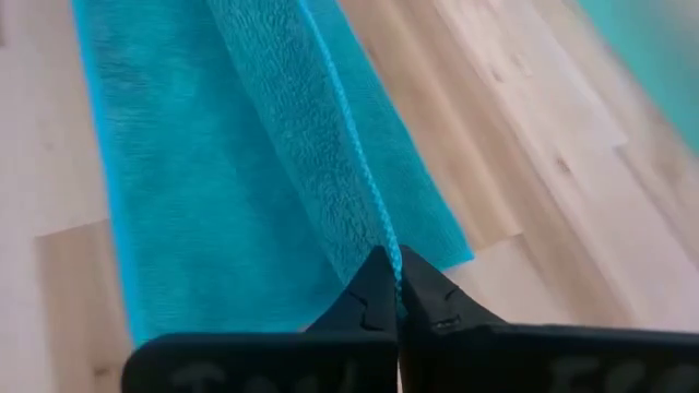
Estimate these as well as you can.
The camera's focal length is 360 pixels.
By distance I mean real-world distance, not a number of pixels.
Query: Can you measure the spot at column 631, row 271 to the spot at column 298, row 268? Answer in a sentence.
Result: The spot at column 631, row 271 and the spot at column 298, row 268 are 0.198 meters apart.
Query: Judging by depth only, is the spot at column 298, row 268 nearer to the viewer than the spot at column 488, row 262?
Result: Yep
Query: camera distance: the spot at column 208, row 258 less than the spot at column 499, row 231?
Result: Yep
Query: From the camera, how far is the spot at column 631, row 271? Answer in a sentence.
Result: In camera coordinates, the spot at column 631, row 271 has a depth of 0.210 meters.
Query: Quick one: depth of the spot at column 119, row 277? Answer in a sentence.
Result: The spot at column 119, row 277 is at a depth of 0.144 meters.
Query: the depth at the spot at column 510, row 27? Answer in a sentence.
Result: The spot at column 510, row 27 is at a depth of 0.277 meters.
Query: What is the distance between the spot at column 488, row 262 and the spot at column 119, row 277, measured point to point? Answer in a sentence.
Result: Measured point to point, the spot at column 488, row 262 and the spot at column 119, row 277 are 0.174 meters apart.
